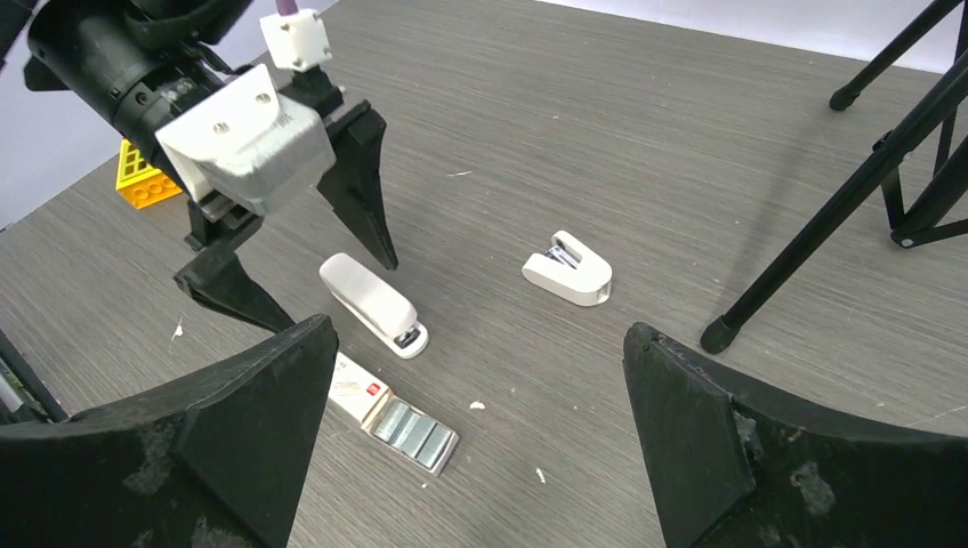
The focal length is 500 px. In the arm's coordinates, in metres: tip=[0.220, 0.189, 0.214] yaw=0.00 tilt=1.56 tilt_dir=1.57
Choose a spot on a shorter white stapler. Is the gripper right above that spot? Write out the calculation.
Shorter white stapler: at (374, 301)
Going straight down, the gripper lands at: (538, 503)
Offset right in the image ~ -0.106 m
Offset up in the image ~ 0.128 m
Image right, in the arm's axes = (cos(yaw), sin(yaw)) = (cos(0.00), sin(0.00)) = (1.000, 0.000)
Image up, in the arm's axes = (-sin(yaw), cos(yaw)) = (0.000, 1.000)
Move = offset right * image right + offset up * image up = -0.106 * (1.000, 0.000) + 0.128 * (0.000, 1.000) = (-0.106, 0.128) m
Goal = tip + move = (0.220, 0.189) + (-0.106, 0.128) = (0.114, 0.317) m
Length of the move = sqrt((-0.106)**2 + 0.128**2) = 0.166 m
Lined up (within 0.02 m)? 0.166 >= 0.02, so no
